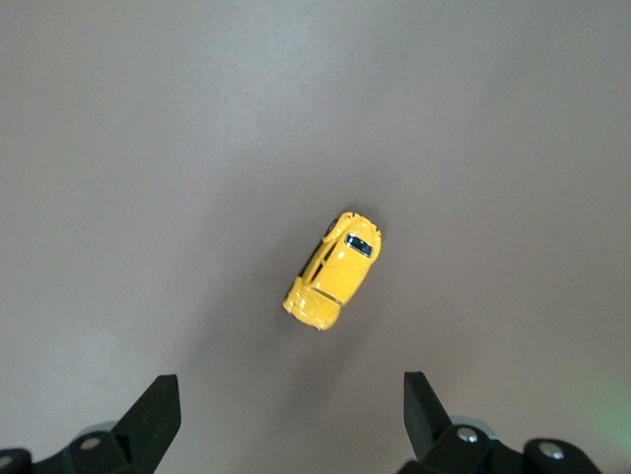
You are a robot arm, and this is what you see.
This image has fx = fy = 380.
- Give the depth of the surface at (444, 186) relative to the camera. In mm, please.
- 343 millimeters
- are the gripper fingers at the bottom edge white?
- No, the gripper fingers are black.
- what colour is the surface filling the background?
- Plain grey
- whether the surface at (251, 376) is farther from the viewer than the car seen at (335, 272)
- Yes
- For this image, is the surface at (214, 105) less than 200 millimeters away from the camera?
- No
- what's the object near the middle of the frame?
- It's a small toy car.
